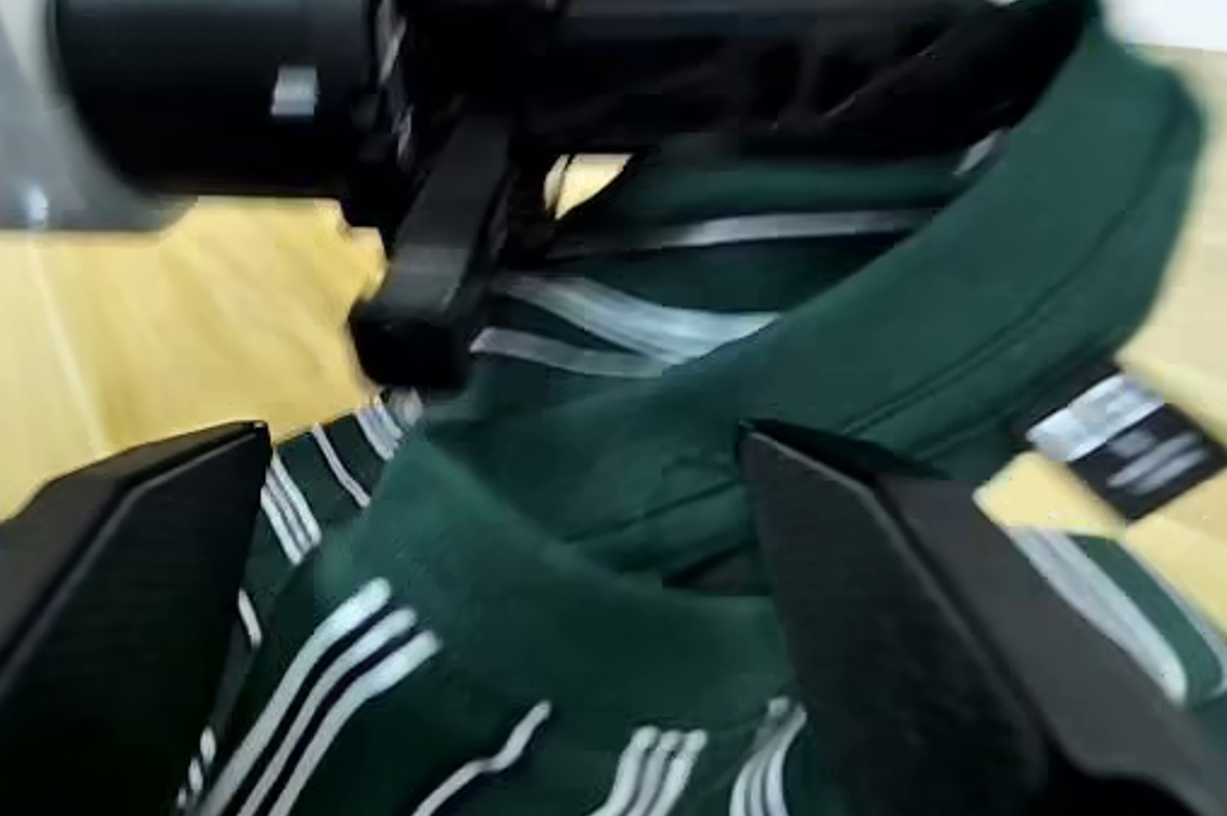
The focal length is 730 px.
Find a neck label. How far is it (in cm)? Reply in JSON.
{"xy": [1121, 435], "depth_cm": 9.3}
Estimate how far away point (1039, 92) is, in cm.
10.7
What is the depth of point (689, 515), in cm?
10.7
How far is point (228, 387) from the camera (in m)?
0.26
